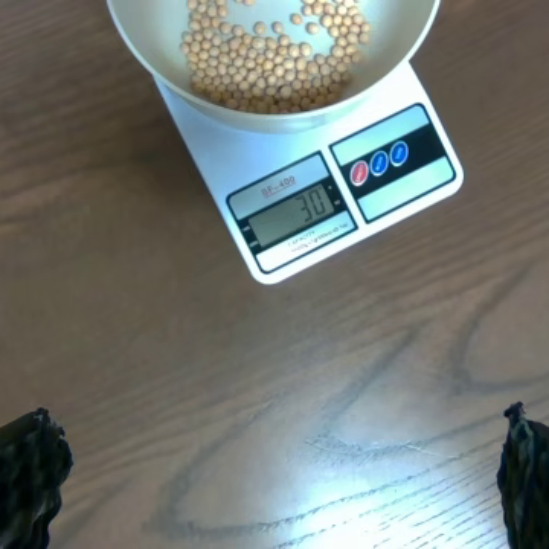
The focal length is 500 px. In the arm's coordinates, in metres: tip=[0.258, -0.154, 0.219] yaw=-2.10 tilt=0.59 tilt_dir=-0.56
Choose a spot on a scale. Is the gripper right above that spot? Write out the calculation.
Scale: at (322, 205)
Where the gripper would land: (279, 372)
Gap right in the picture: about 0.026 m
Gap up in the picture: about 0.106 m
Picture right, in the arm's axes = (cos(yaw), sin(yaw)) = (cos(-2.10), sin(-2.10)) = (-0.505, -0.863)
Picture up, in the arm's axes = (-sin(yaw), cos(yaw)) = (0.863, -0.505)
Move = gap right * picture right + gap up * picture up = 0.026 * (-0.505, -0.863) + 0.106 * (0.863, -0.505) = (0.078, -0.076) m
New position = tip + move = (0.258, -0.154) + (0.078, -0.076) = (0.336, -0.230) m
Length of the move = sqrt(0.078^2 + (-0.076)^2) = 0.109 m
Lined up (within 0.02 m)? 0.109 >= 0.02, so no
